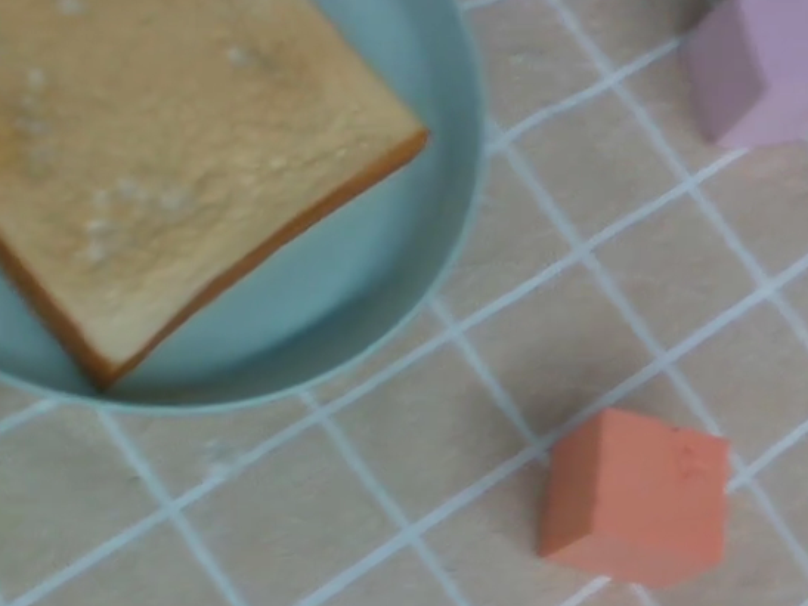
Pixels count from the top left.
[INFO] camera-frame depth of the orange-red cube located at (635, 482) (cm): 33.5
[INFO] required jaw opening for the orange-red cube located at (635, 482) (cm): 4.6
